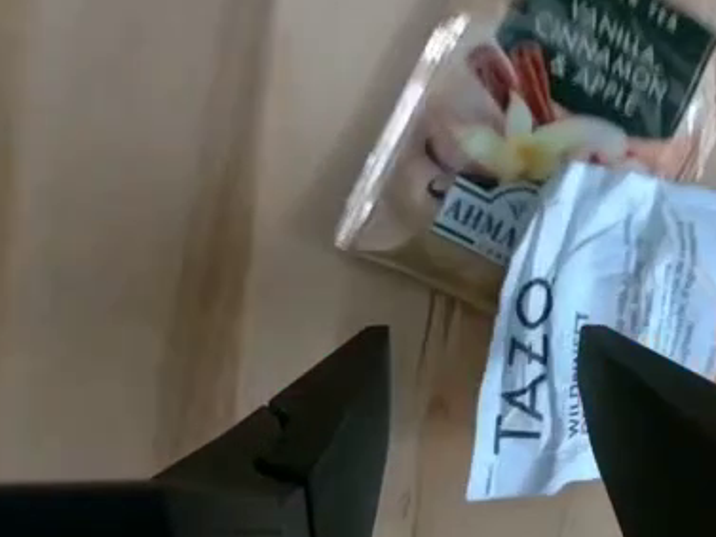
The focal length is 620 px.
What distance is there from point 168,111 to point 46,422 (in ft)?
0.21

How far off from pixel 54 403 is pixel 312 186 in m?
0.06

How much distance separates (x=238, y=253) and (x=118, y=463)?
0.05 metres

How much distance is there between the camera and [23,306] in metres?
0.12

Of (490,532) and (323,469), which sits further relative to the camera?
(490,532)

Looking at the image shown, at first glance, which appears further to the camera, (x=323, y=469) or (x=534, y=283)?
(x=534, y=283)

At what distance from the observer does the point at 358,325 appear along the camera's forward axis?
4.95 inches

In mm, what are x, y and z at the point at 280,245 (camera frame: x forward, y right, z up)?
(124, -15, 5)

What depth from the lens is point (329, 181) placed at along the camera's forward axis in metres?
0.12

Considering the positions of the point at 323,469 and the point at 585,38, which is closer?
the point at 323,469

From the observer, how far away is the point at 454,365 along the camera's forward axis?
0.418 feet

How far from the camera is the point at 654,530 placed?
0.08m

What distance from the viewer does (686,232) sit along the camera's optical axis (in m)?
0.12

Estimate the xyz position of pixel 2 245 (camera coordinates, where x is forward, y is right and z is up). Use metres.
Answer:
(0.122, -0.065, 0.004)

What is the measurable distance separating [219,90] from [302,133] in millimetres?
18

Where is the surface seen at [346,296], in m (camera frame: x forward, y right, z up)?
(0.125, -0.002, -0.006)

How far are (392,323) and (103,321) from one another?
55mm

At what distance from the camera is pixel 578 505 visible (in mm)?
132

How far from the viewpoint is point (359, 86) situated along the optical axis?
4.75 inches

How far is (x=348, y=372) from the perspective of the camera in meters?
0.09

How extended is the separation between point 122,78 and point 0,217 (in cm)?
3.4
